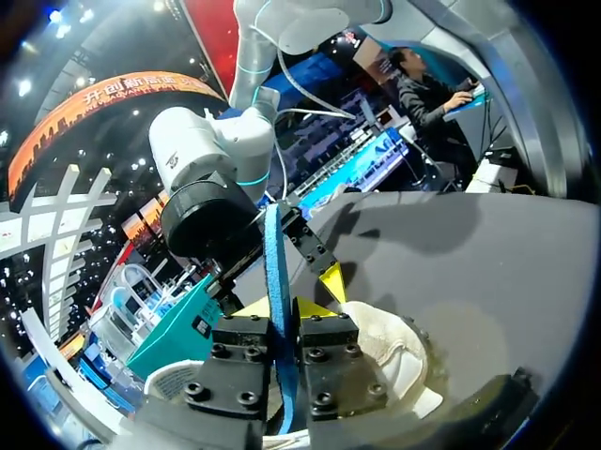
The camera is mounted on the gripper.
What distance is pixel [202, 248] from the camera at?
Depth: 6.6 inches.
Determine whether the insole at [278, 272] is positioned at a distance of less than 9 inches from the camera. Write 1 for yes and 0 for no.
1
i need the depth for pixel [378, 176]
Roughly 91.7 inches.
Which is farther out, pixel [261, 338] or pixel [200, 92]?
Pixel [200, 92] is farther.
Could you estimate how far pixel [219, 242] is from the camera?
About 6.9 inches from the camera.
